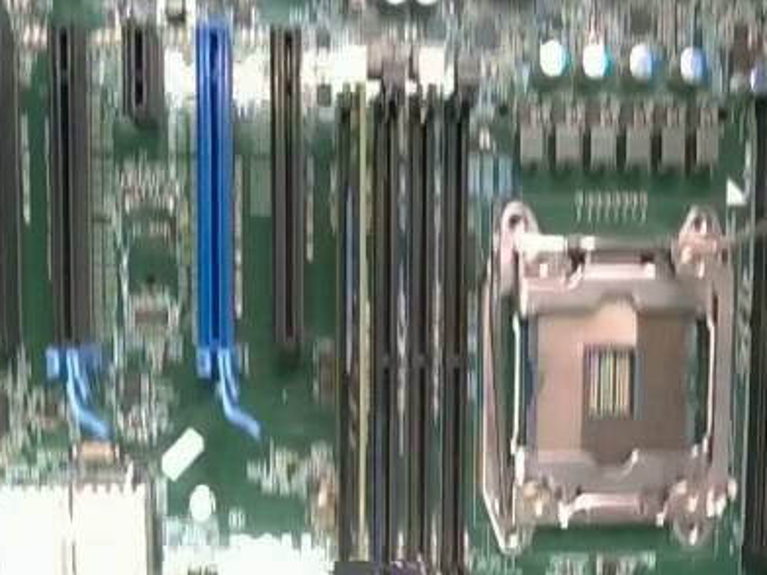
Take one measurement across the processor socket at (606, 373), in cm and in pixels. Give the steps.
True span ≈ 8.4 cm
Edge pixels: (606, 239), (606, 523)
Span in the image = 523 - 239 = 284 px
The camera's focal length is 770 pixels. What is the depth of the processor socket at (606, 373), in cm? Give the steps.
Distance from the camera = focal length · true span / span in the image = 770 · 8.4 / 284 = 22.8 cm
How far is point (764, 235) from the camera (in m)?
0.23
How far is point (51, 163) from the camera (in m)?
0.21
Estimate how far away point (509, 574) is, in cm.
23.3
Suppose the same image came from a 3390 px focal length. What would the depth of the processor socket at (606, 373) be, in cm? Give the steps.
Distance from the camera = focal length · true span / span in the image = 3390 · 8.4 / 284 = 100.3 cm
